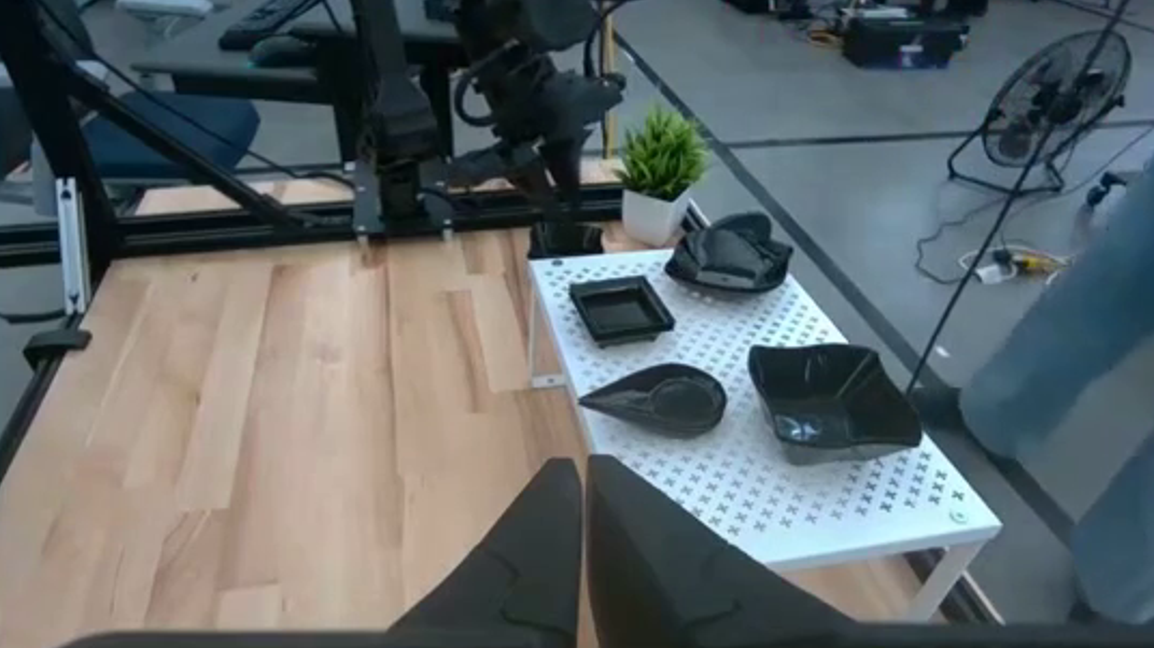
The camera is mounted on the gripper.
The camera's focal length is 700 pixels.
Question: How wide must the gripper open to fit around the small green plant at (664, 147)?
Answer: 9.9 centimeters.

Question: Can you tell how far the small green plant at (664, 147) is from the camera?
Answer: 81.0 centimeters.

